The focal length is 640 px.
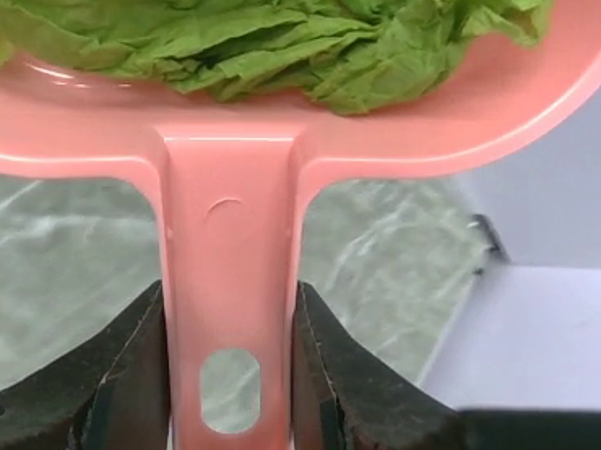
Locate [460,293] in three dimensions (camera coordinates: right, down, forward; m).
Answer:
(0.161, 0.069, 0.663)

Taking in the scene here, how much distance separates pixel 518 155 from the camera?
0.58m

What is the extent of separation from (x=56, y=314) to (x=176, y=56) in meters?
0.35

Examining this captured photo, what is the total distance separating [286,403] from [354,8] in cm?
8.2

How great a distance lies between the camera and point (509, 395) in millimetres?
602

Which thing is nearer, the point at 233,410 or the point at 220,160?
the point at 220,160

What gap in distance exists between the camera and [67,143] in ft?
0.37

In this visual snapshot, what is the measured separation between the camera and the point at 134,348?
0.321 ft

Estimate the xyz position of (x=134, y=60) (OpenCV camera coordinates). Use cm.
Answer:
(-3.3, -3.2, 12.3)

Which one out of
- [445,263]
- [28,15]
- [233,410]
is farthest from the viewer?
[445,263]

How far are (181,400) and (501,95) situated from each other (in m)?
0.09

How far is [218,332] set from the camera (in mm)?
131

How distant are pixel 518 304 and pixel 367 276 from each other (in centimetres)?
18.1

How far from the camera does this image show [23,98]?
0.406 ft

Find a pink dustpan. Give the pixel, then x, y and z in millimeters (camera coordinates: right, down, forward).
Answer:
(224, 236), at (-15, 2, 124)

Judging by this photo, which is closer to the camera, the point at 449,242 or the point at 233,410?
the point at 233,410

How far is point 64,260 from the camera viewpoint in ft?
1.43

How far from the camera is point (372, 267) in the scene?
1.954ft
